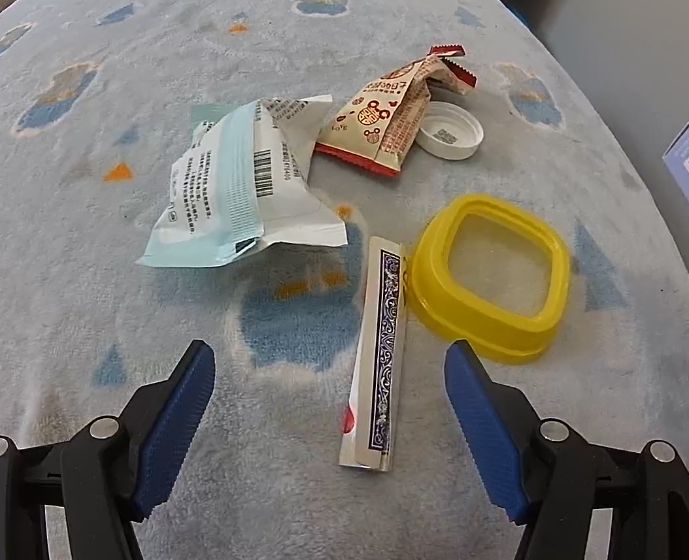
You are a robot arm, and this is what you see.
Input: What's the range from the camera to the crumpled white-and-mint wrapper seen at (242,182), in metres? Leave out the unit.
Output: 0.14
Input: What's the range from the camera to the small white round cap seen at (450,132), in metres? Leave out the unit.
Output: 0.21
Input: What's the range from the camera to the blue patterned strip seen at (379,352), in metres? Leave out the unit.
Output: 0.13
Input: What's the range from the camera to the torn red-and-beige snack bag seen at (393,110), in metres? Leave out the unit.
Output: 0.19
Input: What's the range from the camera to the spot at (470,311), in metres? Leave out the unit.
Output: 0.14
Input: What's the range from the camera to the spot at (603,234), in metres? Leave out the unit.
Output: 0.19
